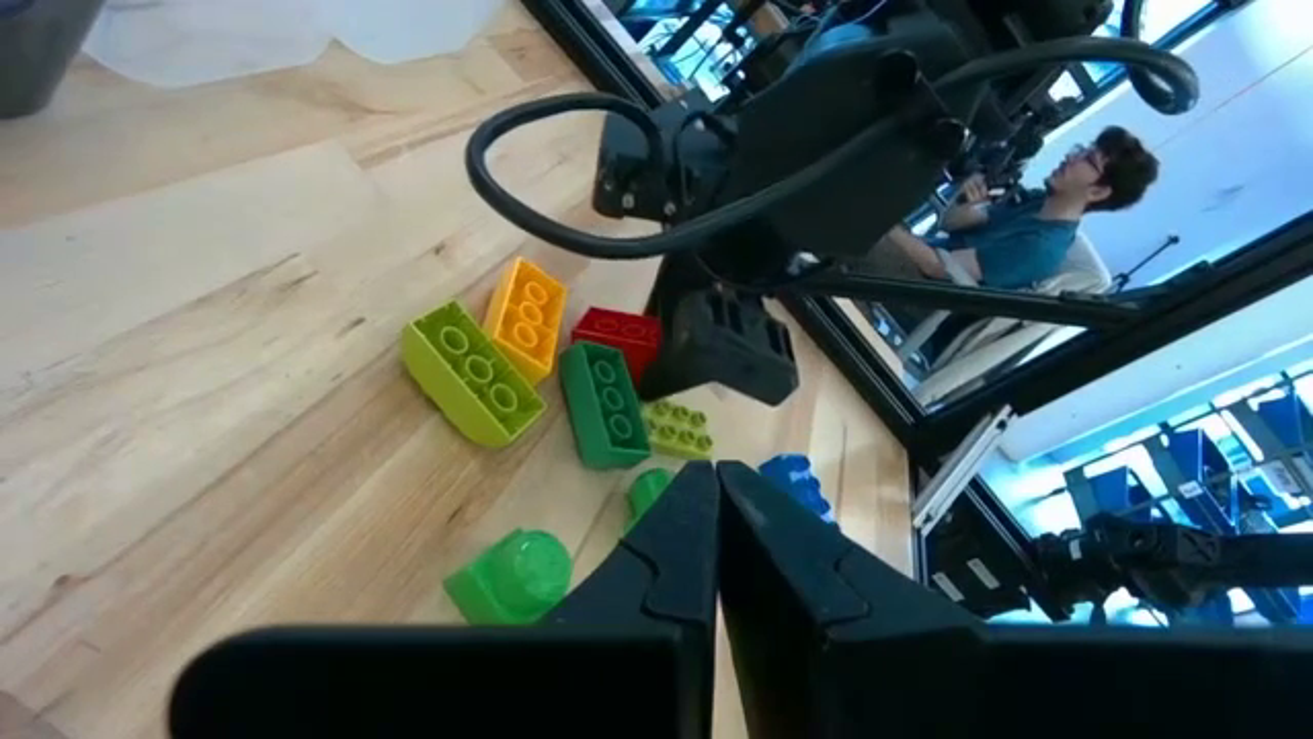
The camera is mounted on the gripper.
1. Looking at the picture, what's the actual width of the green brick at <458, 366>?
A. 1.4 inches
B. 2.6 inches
A
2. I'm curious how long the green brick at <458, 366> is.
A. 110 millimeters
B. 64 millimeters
B
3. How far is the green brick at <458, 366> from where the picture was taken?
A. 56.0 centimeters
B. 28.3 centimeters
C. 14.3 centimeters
B
